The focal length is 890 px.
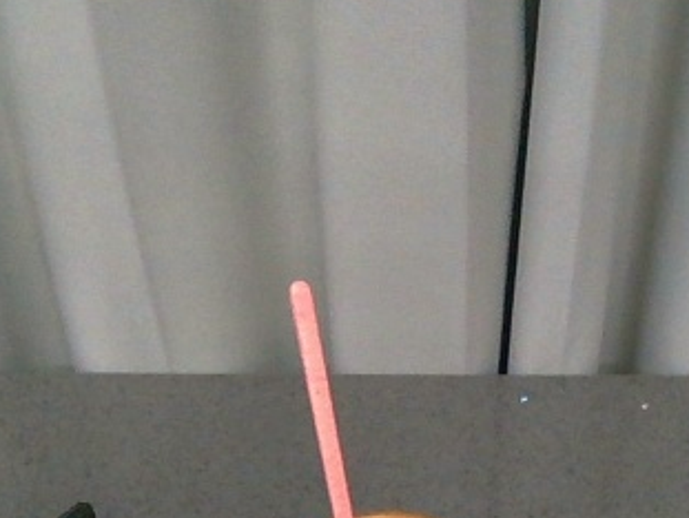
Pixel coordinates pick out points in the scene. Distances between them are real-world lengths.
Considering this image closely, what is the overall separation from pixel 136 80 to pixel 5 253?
7.70 inches

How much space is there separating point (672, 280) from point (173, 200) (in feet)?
1.15

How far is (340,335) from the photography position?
633 mm

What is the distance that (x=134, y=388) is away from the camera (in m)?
0.62

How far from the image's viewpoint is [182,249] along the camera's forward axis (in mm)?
602

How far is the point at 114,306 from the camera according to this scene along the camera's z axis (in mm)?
625

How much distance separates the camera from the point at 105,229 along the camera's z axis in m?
0.60

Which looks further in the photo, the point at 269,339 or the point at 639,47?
the point at 269,339

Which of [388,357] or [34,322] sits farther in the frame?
[34,322]

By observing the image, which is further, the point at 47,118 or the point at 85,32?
the point at 47,118

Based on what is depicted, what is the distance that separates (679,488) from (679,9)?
29.6 cm

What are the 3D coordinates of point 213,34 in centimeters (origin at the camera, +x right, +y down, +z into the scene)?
(-7.9, -13.5, 54.9)

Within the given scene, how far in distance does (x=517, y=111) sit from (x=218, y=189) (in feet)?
0.66

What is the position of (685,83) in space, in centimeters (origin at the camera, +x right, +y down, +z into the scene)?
(21.9, -11.2, 56.8)

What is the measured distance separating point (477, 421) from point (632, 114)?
0.23 meters

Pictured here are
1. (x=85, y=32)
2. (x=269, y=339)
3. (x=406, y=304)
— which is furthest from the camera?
(x=269, y=339)

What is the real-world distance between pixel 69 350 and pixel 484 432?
32.6cm

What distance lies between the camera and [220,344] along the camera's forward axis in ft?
2.10

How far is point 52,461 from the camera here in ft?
1.82

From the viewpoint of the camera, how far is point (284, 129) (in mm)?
597

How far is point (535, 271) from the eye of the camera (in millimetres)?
603

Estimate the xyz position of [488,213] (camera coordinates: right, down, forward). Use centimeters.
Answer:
(9.6, -2.9, 58.7)

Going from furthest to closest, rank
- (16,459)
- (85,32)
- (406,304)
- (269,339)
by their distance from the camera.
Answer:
(269,339) → (406,304) → (16,459) → (85,32)
